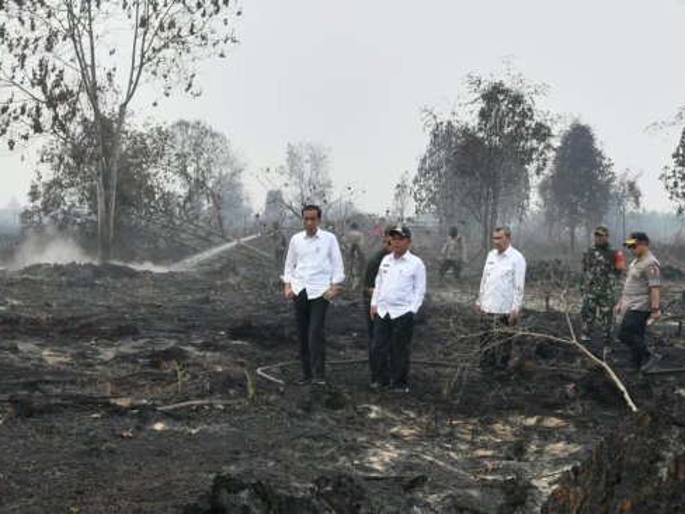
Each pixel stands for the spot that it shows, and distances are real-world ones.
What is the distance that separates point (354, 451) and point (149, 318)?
25.5 feet

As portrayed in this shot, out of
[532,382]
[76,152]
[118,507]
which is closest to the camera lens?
[118,507]

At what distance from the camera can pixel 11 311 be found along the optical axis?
12.7 meters

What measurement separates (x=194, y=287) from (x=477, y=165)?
1040cm

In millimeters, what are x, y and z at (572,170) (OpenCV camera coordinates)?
(13478, -5078, 42949)

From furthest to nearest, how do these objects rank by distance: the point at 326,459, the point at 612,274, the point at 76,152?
the point at 76,152 > the point at 612,274 > the point at 326,459

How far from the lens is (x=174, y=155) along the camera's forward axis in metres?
26.7

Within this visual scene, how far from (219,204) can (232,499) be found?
20402 millimetres

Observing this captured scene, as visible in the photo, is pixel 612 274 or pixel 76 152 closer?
pixel 612 274

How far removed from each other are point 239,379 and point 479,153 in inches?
701

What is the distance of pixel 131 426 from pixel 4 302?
9702 millimetres

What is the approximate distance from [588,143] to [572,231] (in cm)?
720

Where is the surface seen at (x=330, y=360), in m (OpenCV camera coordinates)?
(-0.15, 1.30, 9.04)

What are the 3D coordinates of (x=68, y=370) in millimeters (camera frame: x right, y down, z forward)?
(-3027, 1247, 7798)

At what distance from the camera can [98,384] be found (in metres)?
7.09

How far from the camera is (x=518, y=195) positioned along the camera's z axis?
46.1m

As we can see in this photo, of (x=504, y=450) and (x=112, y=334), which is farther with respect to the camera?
(x=112, y=334)

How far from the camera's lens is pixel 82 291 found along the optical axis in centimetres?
1678

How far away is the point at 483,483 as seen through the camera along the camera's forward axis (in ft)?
15.7

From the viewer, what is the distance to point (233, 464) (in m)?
4.79

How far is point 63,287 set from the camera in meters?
17.3

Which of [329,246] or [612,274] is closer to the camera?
[329,246]

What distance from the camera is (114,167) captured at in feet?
74.4
